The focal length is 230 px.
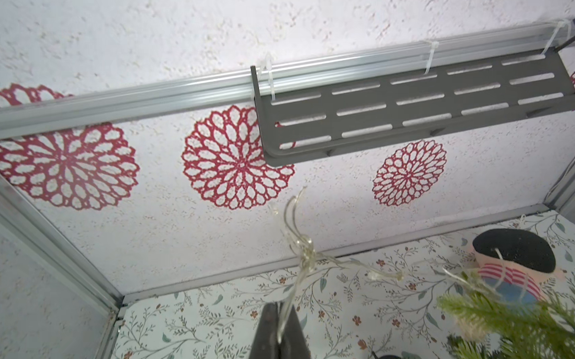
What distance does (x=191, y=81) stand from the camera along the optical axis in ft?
1.011

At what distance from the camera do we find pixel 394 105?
31.6 cm

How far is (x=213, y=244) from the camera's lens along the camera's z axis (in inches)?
21.10

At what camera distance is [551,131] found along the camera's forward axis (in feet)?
1.533

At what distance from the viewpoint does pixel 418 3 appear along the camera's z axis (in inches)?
12.20

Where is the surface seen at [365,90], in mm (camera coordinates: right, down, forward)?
(108, -116, 321)

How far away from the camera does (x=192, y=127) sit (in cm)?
37.3

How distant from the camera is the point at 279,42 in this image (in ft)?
1.030

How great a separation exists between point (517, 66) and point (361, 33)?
0.235 metres

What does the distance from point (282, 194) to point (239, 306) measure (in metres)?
0.255

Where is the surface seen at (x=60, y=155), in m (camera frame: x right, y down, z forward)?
(-0.372, -0.037, 0.367)

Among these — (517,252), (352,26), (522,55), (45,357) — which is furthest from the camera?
(517,252)

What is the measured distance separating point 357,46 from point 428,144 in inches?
9.81

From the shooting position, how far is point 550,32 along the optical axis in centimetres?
34.6

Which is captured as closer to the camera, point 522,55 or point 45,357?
point 522,55

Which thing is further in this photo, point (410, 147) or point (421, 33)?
point (410, 147)

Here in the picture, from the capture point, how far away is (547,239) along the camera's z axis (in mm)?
541

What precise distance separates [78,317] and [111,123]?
1.285 ft

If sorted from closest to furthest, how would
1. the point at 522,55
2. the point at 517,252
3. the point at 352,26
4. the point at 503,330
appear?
the point at 503,330, the point at 352,26, the point at 522,55, the point at 517,252

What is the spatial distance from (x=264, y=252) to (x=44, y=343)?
424mm

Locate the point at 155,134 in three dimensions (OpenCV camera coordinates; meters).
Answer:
(-0.216, -0.068, 0.370)

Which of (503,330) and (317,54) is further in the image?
(317,54)

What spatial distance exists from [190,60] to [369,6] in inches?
9.74
